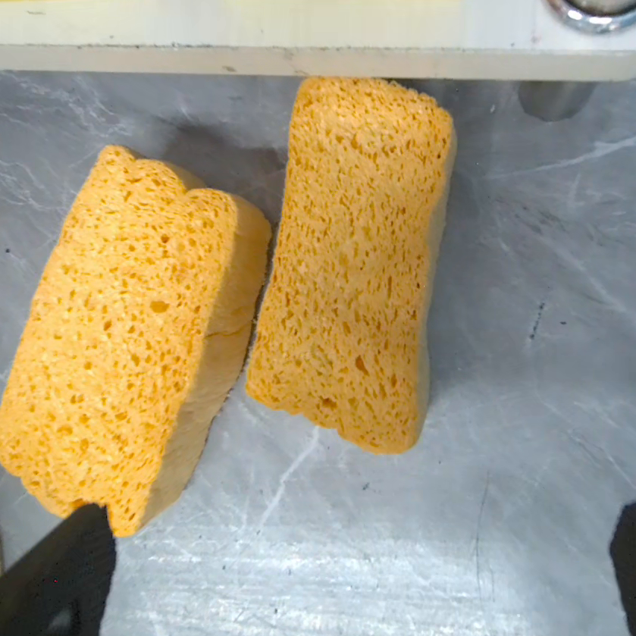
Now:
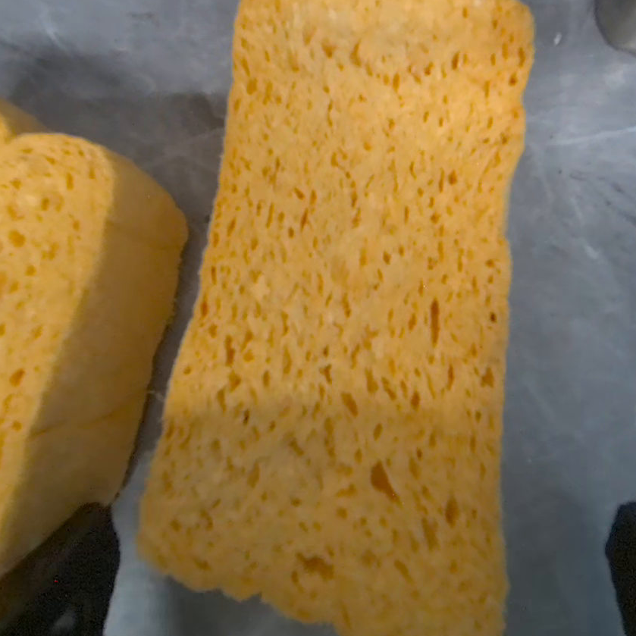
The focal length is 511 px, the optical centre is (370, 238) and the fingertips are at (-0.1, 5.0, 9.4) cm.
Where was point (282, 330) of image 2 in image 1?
[313, 290]
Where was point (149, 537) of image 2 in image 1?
[251, 386]
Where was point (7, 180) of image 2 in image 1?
[186, 212]
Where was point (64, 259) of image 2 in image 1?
[215, 252]
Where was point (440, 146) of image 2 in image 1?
[398, 193]
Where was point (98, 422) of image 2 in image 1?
[227, 335]
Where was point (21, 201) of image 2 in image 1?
[193, 223]
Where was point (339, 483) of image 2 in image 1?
[340, 365]
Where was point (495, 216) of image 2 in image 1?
[423, 232]
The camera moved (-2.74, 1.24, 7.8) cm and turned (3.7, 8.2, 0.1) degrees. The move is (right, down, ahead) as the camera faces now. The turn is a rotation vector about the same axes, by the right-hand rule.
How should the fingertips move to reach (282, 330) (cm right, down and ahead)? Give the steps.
Same point in image 1: (313, 290)
Lens distortion: small
Corrected for the turn = (313, 290) rotated by (-3.7, -8.2, -0.1) degrees = (236, 326)
Disparity in x = 236 − 282 = -46 px
Pixels from centre = 236 − 370 = -134 px
Depth = (focal length × move right − pixels from centre × move ahead) / disparity = (511 × (-2.74) − (-134) × 7.8) / (-46) = (-1400.14 − (-1045.2)) / (-46) = -354.94 / (-46) = 7.7 cm
Right of the camera = (x − centre x) × depth / focal length = (282 − 370) × 7.7 / 511 = -1.3 cm
Down from the camera = (y − centre y) × depth / focal length = (330 − 238) × 7.7 / 511 = 1.4 cm
From the fingertips = (right, down, depth) − fingertips = (-1.3, 1.4, 7.7) − (-0.1, 5.0, 9.4) = (-1.2, -3.6, -1.7) cm
If I closed now, would that point be between the fingertips? no
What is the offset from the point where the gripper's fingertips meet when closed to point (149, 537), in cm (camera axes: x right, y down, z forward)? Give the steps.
Same point in image 1: (251, 386)
Lens distortion: small
Corrected for the turn = (251, 386) rotated by (-3.7, -8.2, -0.1) degrees = (167, 431)
Disparity in y = 431 − 537 = -106 px
Pixels from centre = 431 − 238 = 193 px
Depth = (focal length × move down − pixels from centre × move ahead) / disparity = (511 × 1.24 − 193 × 7.8) / (-106) = (633.64 − 1505.4) / (-106) = -871.76 / (-106) = 8.2 cm
Right of the camera ≈ -3.6 cm
Down from the camera ≈ 4.5 cm
From the fingertips = (right, down, depth) − fingertips = (-3.6, 4.5, 8.2) − (-0.1, 5.0, 9.4) = (-3.5, -0.5, -1.2) cm
If I closed now, would that point be between the fingertips? maybe
